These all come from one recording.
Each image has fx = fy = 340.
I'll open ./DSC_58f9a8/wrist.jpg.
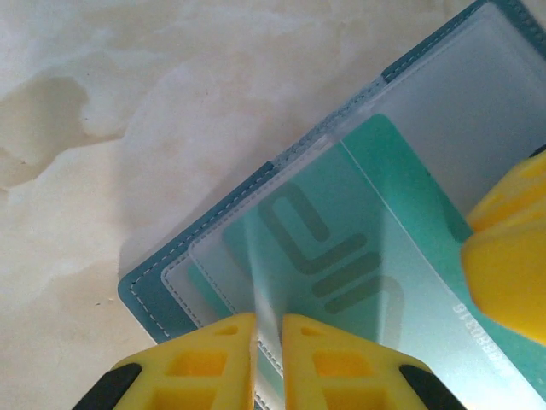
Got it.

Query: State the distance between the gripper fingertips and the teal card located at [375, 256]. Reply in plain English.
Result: The Euclidean distance from the gripper fingertips to the teal card located at [375, 256] is 35 millimeters.
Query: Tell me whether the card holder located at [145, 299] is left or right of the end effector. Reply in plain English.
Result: Measured against the claw, the card holder located at [145, 299] lies left.
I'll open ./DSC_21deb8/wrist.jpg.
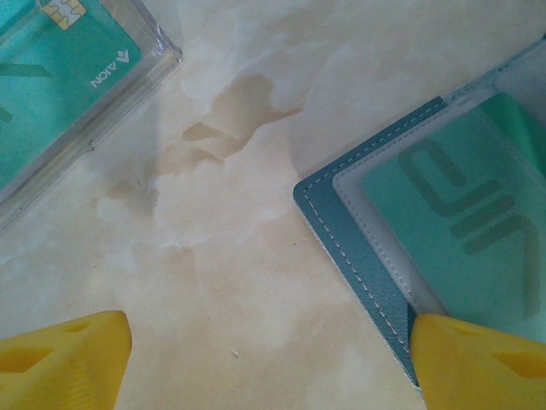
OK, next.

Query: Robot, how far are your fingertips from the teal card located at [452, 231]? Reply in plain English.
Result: The separation between the fingertips and the teal card located at [452, 231] measures 59 millimeters.
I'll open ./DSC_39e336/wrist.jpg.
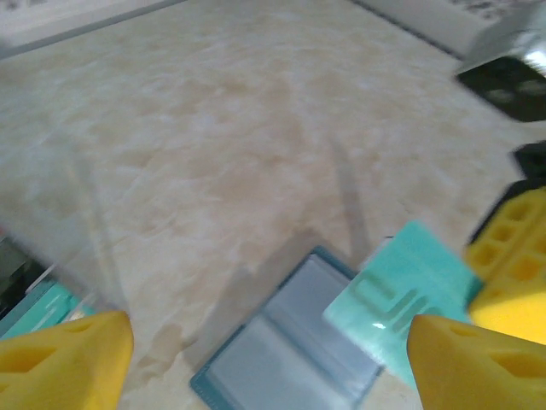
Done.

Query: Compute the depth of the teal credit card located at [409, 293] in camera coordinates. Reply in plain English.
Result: From where the picture was taken, the teal credit card located at [409, 293] is about 138 millimeters away.
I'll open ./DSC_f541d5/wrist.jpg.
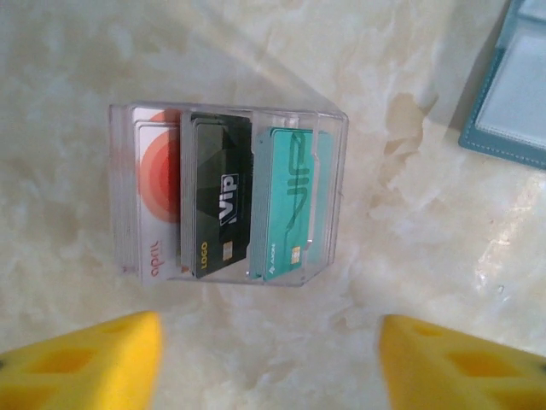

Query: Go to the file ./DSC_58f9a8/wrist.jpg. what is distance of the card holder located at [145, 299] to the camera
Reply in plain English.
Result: The depth at the card holder located at [145, 299] is 94 millimeters.
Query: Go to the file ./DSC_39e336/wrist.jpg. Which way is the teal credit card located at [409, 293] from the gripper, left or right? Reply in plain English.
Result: To reach the teal credit card located at [409, 293], the hand has to go right.
